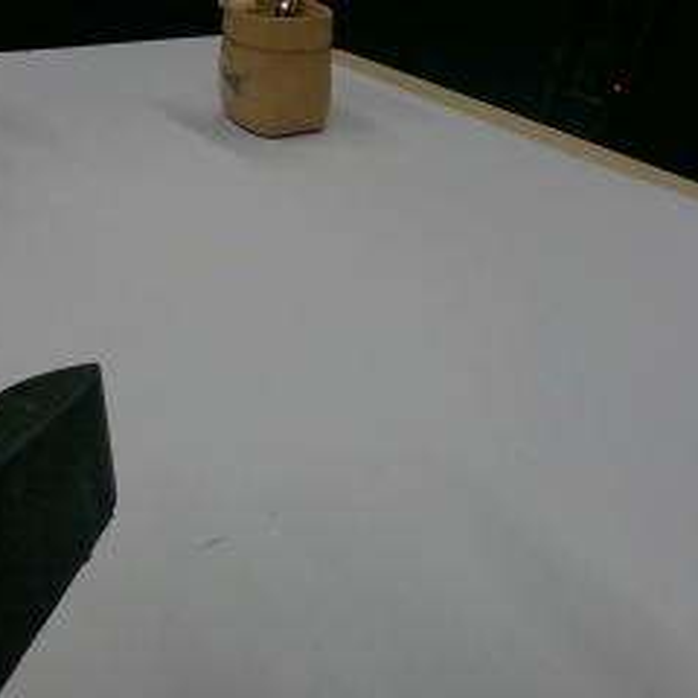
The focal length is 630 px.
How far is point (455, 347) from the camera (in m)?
0.26
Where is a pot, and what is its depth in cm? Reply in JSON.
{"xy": [277, 68], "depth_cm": 40.9}
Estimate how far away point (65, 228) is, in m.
0.31
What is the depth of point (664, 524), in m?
0.20
